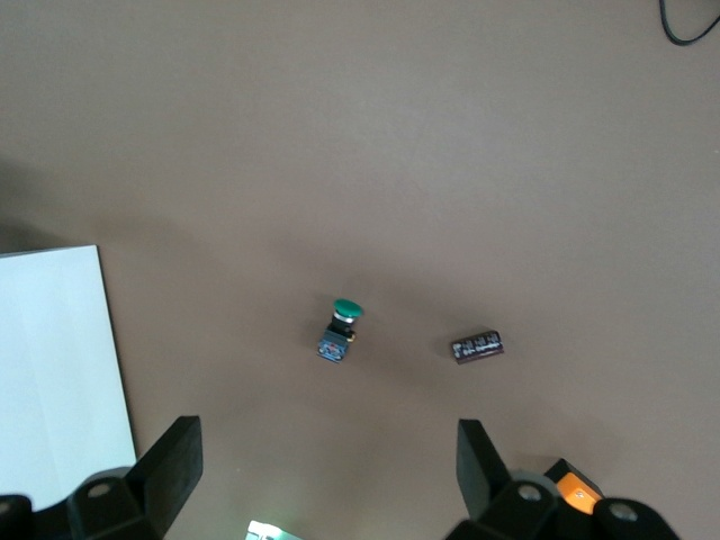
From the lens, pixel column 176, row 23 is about 55.1 cm away.
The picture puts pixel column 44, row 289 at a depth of 51.9 cm.
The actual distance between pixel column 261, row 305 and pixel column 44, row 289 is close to 25.9 cm.
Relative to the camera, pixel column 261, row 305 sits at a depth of 60.7 cm.
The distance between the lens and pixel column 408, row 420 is 61.2 cm.
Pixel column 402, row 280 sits 57.7 cm from the camera.
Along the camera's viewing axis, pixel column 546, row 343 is 56.9 cm out.
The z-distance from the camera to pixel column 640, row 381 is 56.4 cm.
